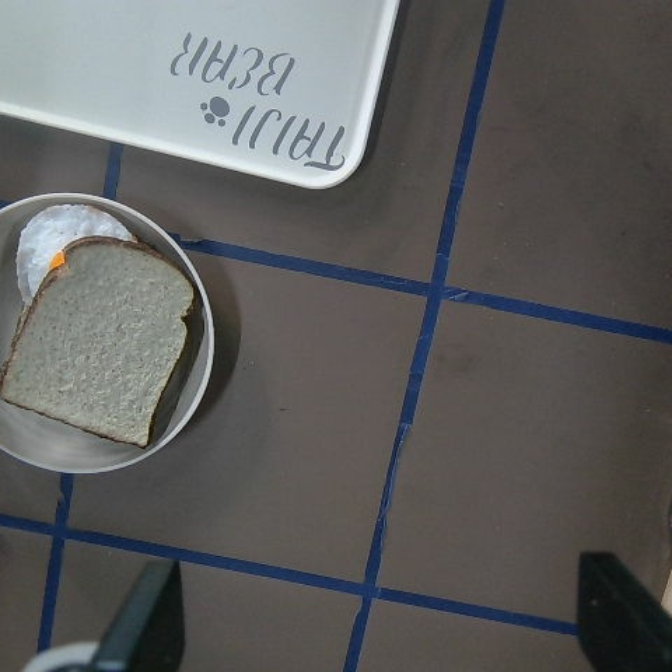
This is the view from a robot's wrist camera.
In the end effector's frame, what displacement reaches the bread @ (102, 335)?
0.172 metres left; 0.031 metres up; 0.302 metres forward.
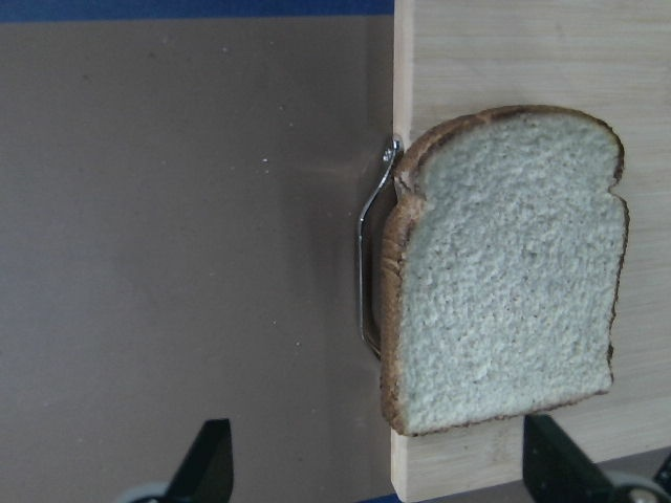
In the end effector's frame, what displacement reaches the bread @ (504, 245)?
0.055 metres right; 0.058 metres up; 0.040 metres forward.
